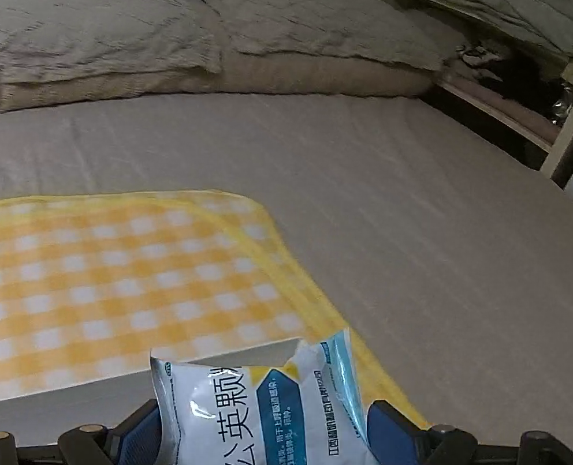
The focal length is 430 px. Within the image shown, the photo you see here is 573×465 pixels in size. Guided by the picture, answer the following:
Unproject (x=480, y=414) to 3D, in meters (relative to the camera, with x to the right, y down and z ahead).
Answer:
(0.172, 0.152, 0.326)

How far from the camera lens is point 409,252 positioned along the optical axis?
0.52 m

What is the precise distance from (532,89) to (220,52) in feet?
3.19

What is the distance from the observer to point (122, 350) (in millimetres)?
287

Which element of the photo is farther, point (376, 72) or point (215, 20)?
point (376, 72)

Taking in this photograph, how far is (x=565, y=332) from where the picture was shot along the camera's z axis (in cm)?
47.0

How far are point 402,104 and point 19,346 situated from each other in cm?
110.6

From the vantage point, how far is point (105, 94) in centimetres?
68.1

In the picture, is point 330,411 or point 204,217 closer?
point 330,411

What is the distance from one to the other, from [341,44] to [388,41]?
6.86 inches

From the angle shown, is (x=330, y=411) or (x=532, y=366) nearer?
(x=330, y=411)

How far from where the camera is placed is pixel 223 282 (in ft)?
1.25

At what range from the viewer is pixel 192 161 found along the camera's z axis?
1.830ft

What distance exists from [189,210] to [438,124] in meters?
0.86

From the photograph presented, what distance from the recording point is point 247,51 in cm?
83.7

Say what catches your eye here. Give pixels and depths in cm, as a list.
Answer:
- white-and-blue sachet [261,441]: 12.4 cm

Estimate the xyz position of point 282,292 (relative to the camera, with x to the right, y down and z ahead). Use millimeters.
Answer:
(-3, 54, 393)

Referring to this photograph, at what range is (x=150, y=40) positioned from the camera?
0.70 m
